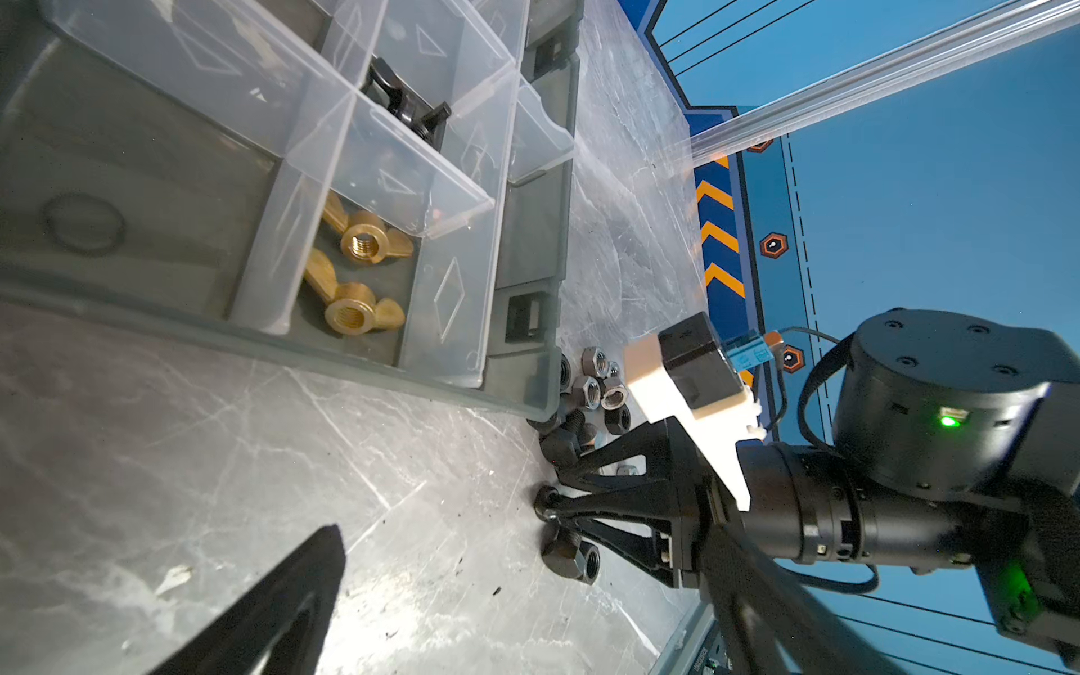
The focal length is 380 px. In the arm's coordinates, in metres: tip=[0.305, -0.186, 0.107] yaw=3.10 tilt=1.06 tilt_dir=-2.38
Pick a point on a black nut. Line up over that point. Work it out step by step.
Black nut: at (616, 418)
Where the gripper would land: (336, 501)
Gap right in the image ≈ 0.233 m
Gap up in the image ≈ 0.031 m
Image right, in the arm's axes = (cos(yaw), sin(yaw)) = (cos(3.10), sin(3.10)) = (-0.999, 0.042)
Image up, in the arm's axes = (-sin(yaw), cos(yaw)) = (-0.042, -0.999)
Move = gap right × image right + gap up × image up = 0.233 × (-0.999, 0.042) + 0.031 × (-0.042, -0.999) = (-0.234, -0.021) m
Goal = tip + move = (0.305, -0.186) + (-0.234, -0.021) = (0.071, -0.207) m
Distance to move = √((-0.234)² + (-0.021)²) = 0.235 m
Already lined up (within 0.02 m)? 0.235 ≥ 0.02, so no
